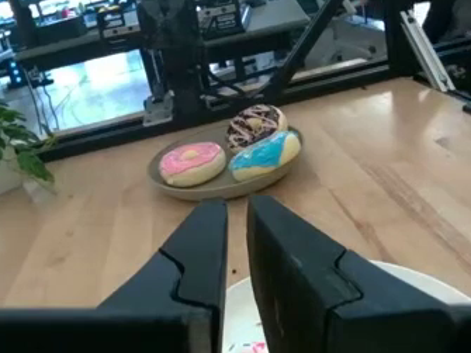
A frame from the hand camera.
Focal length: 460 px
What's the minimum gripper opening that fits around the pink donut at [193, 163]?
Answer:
7.6 centimetres
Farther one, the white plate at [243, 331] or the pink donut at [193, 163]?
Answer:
the pink donut
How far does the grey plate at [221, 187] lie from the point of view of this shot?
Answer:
48.6 centimetres
